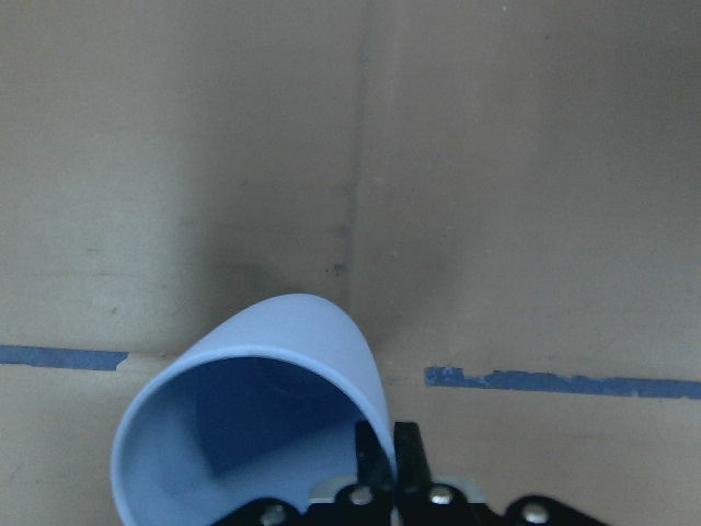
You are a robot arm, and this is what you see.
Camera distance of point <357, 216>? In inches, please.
9.4
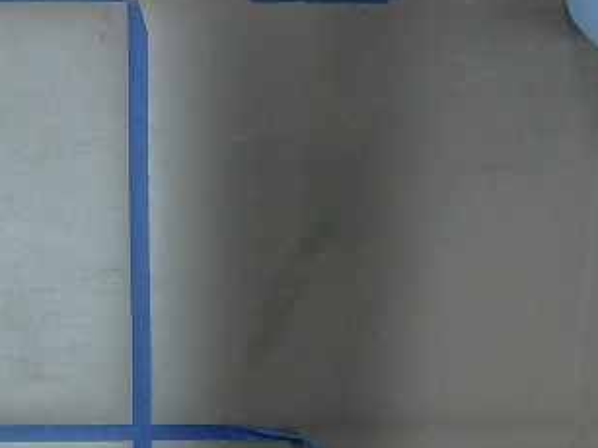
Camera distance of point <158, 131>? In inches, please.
17.8
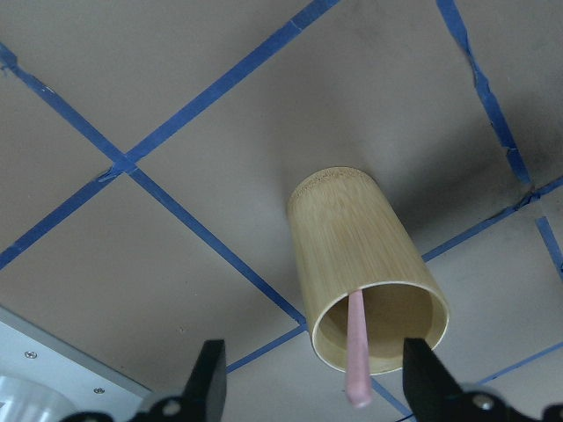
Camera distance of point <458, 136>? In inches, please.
12.2
